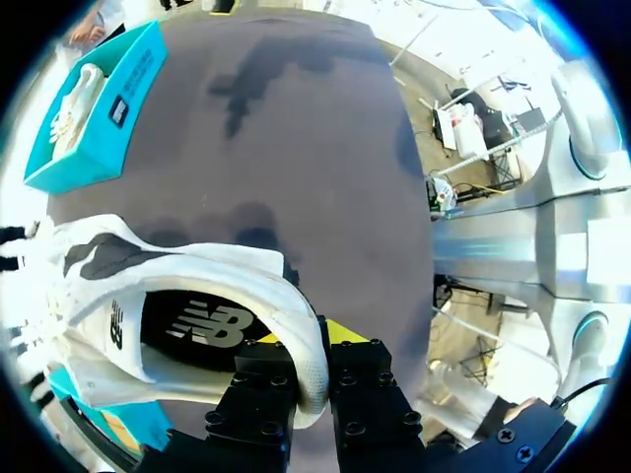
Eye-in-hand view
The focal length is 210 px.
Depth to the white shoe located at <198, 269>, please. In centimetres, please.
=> Around 7.7 cm.
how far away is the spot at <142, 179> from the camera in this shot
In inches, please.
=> Somewhere near 10.5 in.
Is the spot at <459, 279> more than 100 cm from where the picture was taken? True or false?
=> false
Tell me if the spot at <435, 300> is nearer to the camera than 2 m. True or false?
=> true
